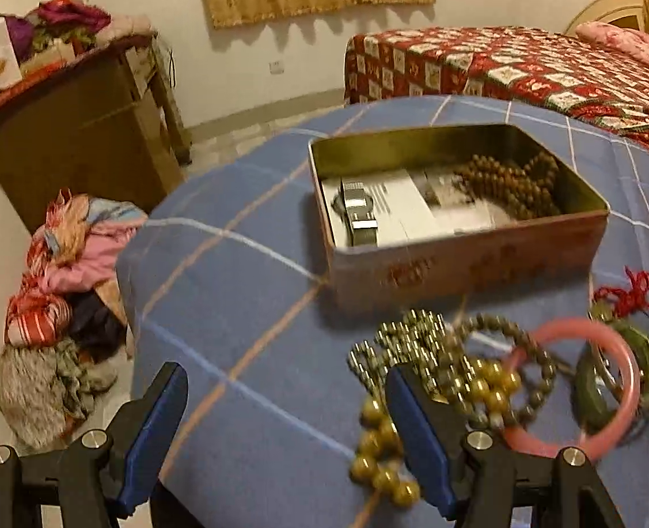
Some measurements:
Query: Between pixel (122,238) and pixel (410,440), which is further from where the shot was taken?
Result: pixel (122,238)
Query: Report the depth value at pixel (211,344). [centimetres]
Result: 18.8 centimeters
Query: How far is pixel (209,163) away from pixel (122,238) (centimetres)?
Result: 99.9 centimeters
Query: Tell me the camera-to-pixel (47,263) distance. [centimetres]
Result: 83.0 centimeters
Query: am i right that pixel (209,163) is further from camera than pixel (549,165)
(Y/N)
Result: Y
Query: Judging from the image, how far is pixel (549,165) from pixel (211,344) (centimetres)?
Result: 28.3 centimeters
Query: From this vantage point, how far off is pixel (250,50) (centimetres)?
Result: 189.8 centimeters
